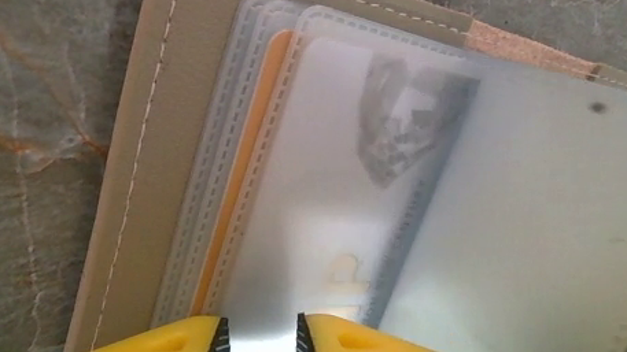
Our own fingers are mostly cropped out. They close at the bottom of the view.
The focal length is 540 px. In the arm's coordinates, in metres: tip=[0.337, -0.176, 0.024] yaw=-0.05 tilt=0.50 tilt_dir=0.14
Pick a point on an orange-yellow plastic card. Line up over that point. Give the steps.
Orange-yellow plastic card: at (242, 166)
Where the gripper would land: (250, 325)
Offset right in the image ≈ 0.000 m
Offset up in the image ≈ 0.031 m
Image right, in the arm's axes = (cos(yaw), sin(yaw)) = (cos(-0.05), sin(-0.05)) = (0.999, -0.050)
Image up, in the arm's axes = (-sin(yaw), cos(yaw)) = (0.050, 0.999)
Move = offset right * image right + offset up * image up = 0.000 * (0.999, -0.050) + 0.031 * (0.050, 0.999) = (0.002, 0.031) m
Goal = tip + move = (0.337, -0.176) + (0.002, 0.031) = (0.339, -0.145) m
Distance to move = sqrt(0.002^2 + 0.031^2) = 0.031 m
Already lined up (within 0.02 m)? 0.031 >= 0.02, so no
